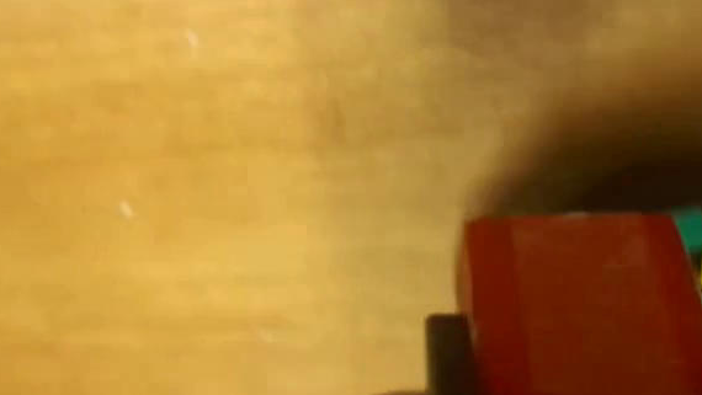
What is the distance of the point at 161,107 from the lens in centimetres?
30.5

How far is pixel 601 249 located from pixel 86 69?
195 millimetres

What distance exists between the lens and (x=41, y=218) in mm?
335

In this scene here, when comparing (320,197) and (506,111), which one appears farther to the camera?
(320,197)

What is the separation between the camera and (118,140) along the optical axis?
1.030 feet

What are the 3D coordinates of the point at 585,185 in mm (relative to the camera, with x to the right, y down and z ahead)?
(82, -4, 311)

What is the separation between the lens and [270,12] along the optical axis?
11.22 inches

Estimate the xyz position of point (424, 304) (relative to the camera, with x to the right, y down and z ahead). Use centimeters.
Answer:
(2.8, 4.1, 34.6)

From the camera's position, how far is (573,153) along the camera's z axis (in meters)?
0.30

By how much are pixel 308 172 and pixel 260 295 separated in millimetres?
60

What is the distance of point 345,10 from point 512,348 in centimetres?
16.1

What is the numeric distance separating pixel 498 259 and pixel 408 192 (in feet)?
0.51

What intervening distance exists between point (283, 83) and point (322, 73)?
0.043 feet

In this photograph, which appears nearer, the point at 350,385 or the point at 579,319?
the point at 579,319

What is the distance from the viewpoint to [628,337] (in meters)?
0.15

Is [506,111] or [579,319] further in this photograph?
[506,111]

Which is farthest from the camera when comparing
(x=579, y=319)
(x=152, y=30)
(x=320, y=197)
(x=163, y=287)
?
(x=163, y=287)

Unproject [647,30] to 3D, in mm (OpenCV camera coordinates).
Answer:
(91, -51, 278)

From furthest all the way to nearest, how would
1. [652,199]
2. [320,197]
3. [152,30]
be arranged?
[320,197]
[152,30]
[652,199]

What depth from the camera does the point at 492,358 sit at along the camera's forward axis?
0.14m

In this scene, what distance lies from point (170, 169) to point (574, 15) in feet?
0.47

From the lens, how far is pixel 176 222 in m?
0.33

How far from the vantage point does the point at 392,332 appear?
13.98 inches
